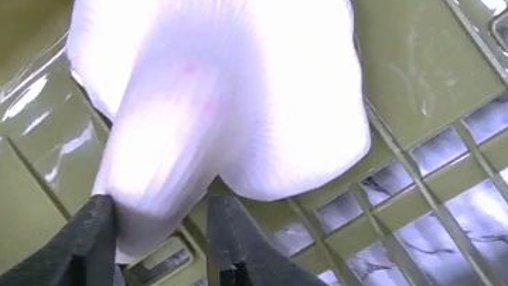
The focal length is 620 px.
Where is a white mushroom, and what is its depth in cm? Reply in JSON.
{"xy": [211, 37], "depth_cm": 14.2}
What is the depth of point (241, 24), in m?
0.142
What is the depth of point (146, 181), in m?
0.133
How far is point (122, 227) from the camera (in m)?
0.137
